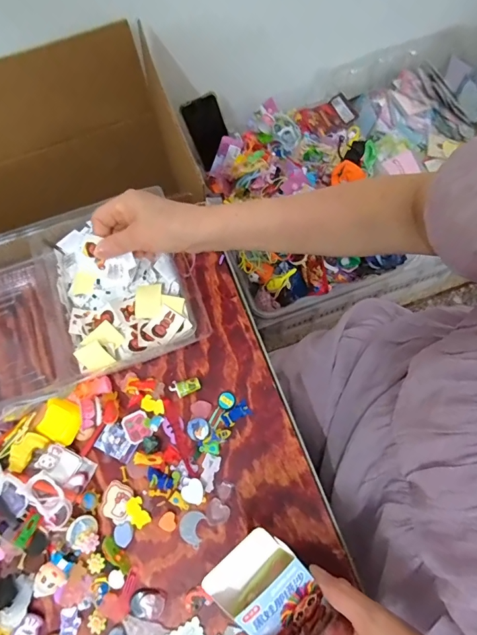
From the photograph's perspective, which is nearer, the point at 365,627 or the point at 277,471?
the point at 365,627

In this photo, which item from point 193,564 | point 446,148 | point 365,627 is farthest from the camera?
point 446,148

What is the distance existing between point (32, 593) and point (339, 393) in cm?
39.2

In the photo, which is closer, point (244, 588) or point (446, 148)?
point (244, 588)

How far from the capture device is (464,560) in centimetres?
24.1

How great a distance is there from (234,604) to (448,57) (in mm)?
1077

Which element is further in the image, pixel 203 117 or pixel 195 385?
pixel 203 117

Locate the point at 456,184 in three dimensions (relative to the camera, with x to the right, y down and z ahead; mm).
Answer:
(167, -102, 298)

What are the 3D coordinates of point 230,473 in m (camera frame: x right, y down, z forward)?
(-0.008, 0.168, 0.419)

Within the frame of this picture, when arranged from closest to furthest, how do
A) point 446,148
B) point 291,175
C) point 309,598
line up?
point 309,598, point 291,175, point 446,148

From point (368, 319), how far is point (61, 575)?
0.485 meters

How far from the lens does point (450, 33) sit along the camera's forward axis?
89.5 centimetres

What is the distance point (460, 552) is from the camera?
0.807ft

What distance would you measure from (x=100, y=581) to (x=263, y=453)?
0.203m

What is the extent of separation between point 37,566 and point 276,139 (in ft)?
2.472

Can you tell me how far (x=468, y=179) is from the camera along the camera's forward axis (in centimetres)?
29.2

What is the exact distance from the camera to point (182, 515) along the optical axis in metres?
0.406

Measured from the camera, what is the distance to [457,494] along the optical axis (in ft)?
0.784

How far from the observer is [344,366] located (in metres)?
0.513

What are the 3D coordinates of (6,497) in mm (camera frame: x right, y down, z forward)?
(-231, 180, 388)

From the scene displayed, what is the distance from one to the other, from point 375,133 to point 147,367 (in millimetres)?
710

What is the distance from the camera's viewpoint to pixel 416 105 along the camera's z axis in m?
0.841

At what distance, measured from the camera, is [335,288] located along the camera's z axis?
2.286ft
